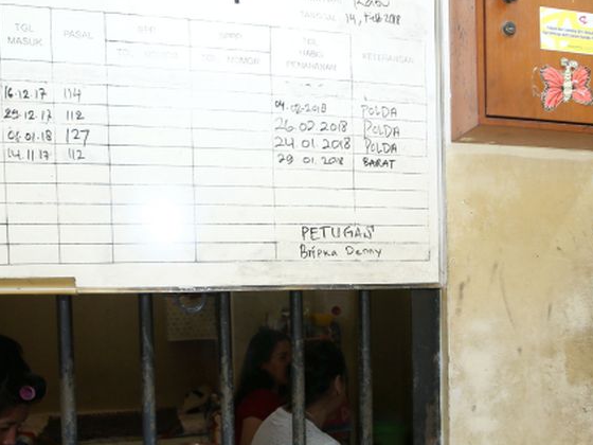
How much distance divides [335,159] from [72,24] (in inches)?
21.7

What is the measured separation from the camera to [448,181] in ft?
4.14

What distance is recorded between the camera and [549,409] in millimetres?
1273

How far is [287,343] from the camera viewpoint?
3662mm

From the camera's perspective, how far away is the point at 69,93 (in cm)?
108

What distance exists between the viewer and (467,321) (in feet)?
4.03

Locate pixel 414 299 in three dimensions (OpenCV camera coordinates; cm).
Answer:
(27, 18, 131)

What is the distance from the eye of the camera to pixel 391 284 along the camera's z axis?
1220mm

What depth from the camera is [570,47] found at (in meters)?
1.27

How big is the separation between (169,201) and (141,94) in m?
0.21

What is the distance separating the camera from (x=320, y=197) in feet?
3.92

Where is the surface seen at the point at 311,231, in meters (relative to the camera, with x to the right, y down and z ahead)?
(0.03, 0.02, 1.18)

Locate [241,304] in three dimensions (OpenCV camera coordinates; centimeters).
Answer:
(-53, 82, 559)

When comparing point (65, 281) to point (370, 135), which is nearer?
point (65, 281)

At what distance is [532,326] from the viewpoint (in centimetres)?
128

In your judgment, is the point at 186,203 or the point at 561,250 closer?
the point at 186,203

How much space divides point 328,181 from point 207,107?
281 mm

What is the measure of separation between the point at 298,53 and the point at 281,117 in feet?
0.44

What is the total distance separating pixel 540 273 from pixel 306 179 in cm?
58

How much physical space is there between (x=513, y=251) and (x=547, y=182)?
0.60 feet
